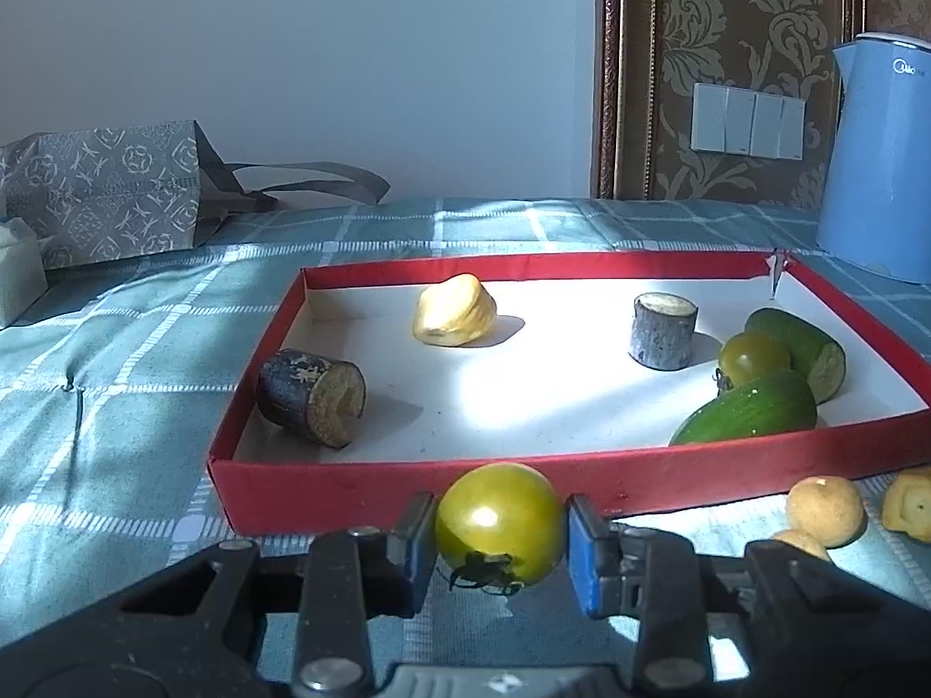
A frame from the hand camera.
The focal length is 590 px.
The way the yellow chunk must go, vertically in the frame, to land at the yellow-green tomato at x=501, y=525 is down.
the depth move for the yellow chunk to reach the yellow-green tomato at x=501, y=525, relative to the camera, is closer
